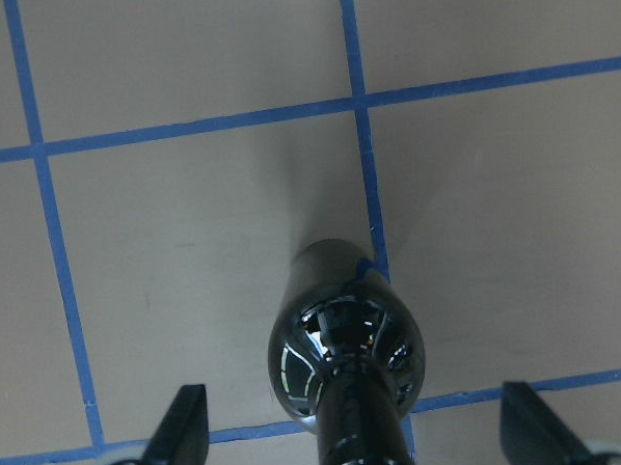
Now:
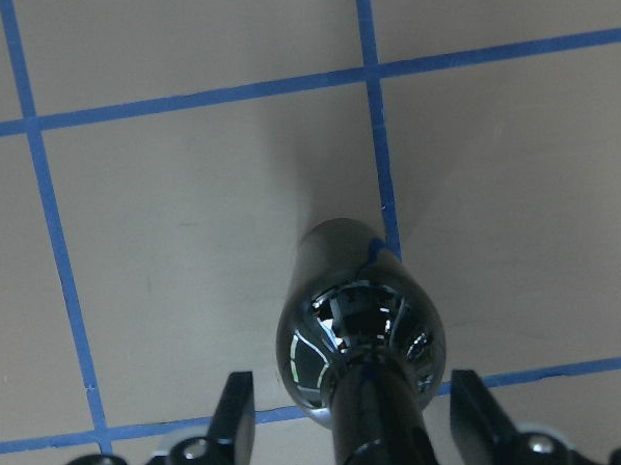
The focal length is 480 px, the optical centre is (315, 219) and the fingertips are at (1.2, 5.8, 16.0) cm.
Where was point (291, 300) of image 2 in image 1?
[281, 315]
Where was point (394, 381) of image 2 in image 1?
[374, 388]
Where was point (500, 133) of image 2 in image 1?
[481, 158]
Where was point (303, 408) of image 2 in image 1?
[294, 417]
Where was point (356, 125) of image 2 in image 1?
[346, 151]
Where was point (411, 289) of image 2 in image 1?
[394, 304]
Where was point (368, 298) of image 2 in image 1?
[352, 312]
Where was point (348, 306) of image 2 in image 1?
[334, 319]
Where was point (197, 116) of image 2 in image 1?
[196, 143]
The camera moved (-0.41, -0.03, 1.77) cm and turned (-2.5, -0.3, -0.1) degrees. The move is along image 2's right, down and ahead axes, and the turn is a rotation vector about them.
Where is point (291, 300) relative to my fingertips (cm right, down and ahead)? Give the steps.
Match in image 1: (281, 315)
Lens distortion: small
With the camera's turn undone = (281, 315) rotated by (2.5, 0.3, 0.1) degrees = (284, 293)
Shift in x = 284 - 291 = -7 px, too small to triangulate
Depth by eye ≈ 20.5 cm
Right of the camera = (x - centre x) · depth / focal length = (291 - 315) · 20.5 / 480 = -1.0 cm
Down from the camera = (y - centre y) · depth / focal length = (300 - 219) · 20.5 / 480 = 3.5 cm
Offset = (right, down, depth) - fingertips = (-1.0, 3.5, 20.5) - (1.2, 5.8, 16.0) = (-2.2, -2.3, 4.5) cm
Between the fingers? no
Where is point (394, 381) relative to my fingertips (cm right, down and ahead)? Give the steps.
Match in image 1: (374, 388)
Lens distortion: small
With the camera's turn undone = (374, 388) rotated by (2.5, 0.3, 0.1) degrees = (375, 365)
Shift in x = 375 - 394 = -19 px
Pixels from centre = 375 - 315 = 60 px
Depth = (focal length · move right - pixels from centre · move ahead) / shift = (480 · (-0.41) - 60 · 1.77) / (-19) = (-196.8 - 106.2) / (-19) = -303 / (-19) = 15.9 cm
Right of the camera = (x - centre x) · depth / focal length = (394 - 315) · 15.9 / 480 = 2.6 cm
Down from the camera = (y - centre y) · depth / focal length = (381 - 219) · 15.9 / 480 = 5.4 cm
Offset = (right, down, depth) - fingertips = (2.6, 5.4, 15.9) - (1.2, 5.8, 16.0) = (1.4, -0.4, -0.1) cm
Between the fingers? yes
